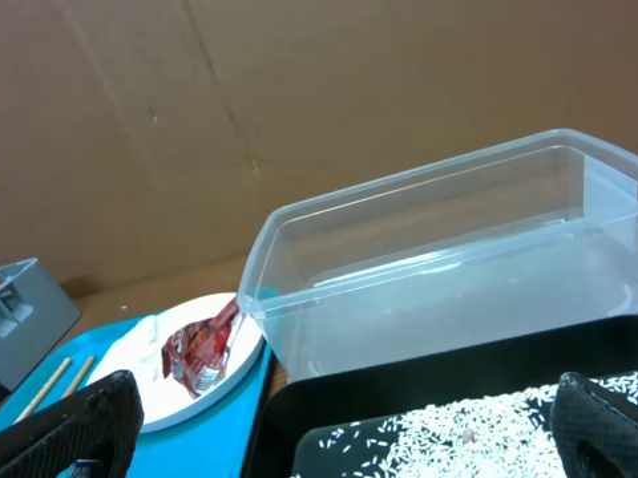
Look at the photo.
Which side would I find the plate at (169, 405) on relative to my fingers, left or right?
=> Left
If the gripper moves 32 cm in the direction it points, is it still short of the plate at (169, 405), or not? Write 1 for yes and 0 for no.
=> 0
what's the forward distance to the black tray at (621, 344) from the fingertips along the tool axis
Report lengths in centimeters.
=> 15.4 cm
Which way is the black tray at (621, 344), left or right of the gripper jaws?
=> Right
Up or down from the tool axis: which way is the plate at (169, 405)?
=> Down
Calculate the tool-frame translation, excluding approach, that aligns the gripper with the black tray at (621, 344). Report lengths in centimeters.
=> 17.9 cm to the right and 10.8 cm down
